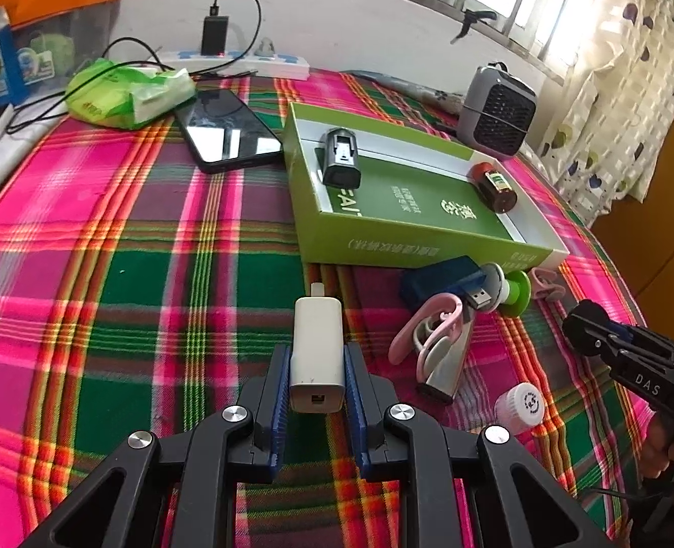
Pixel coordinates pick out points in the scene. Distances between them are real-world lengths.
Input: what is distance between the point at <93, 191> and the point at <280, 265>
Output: 15.4 cm
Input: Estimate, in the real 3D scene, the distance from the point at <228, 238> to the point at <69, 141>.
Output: 22.0 cm
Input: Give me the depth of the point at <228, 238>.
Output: 17.7 cm
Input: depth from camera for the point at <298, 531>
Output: 9.2 cm
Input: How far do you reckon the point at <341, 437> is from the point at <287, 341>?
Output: 5.2 cm
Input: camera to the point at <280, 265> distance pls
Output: 17.5 cm
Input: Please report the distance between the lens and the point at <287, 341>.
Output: 14.7 cm
